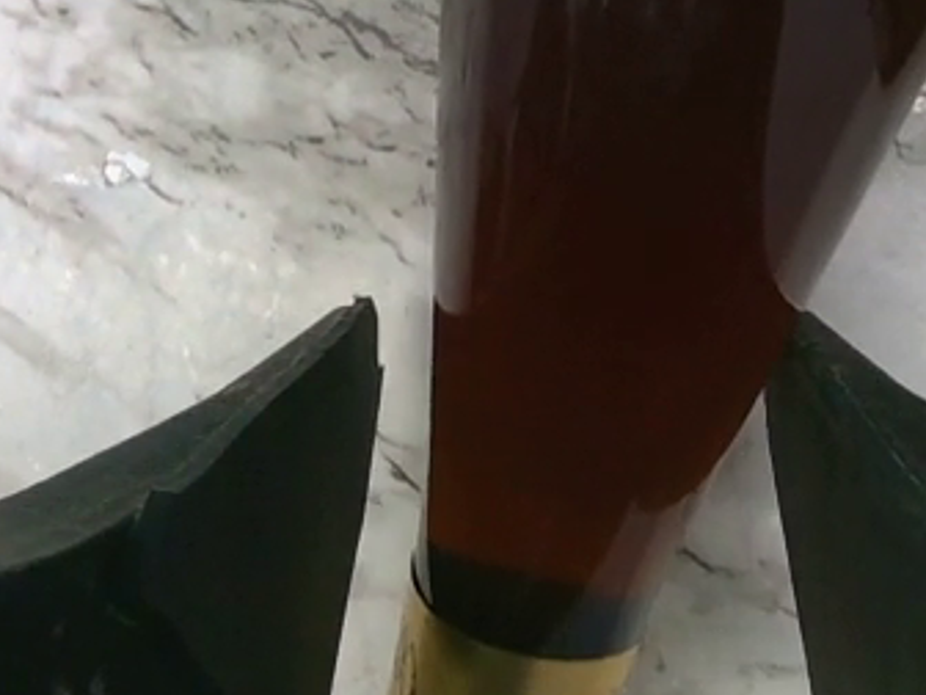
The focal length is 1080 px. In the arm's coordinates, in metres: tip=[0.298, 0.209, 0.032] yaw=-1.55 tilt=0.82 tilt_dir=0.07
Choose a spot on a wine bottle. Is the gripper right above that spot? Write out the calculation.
Wine bottle: pixel (657, 75)
Going straight down, the gripper lands at: (567, 334)
Error right in the picture ≈ 0.015 m
Error up in the picture ≈ 0.033 m
Picture right, in the arm's axes = (cos(yaw), sin(yaw)) = (cos(-1.55), sin(-1.55)) = (0.021, -1.000)
Picture up, in the arm's axes = (-sin(yaw), cos(yaw)) = (1.000, 0.021)
Move = error right × picture right + error up × picture up = 0.015 × (0.021, -1.000) + 0.033 × (1.000, 0.021) = (0.033, -0.014) m
New position = tip + move = (0.298, 0.209) + (0.033, -0.014) = (0.331, 0.195) m
Distance to move = √(0.033² + (-0.014)²) = 0.036 m
Lined up (within 0.02 m)? 0.036 ≥ 0.02, so no
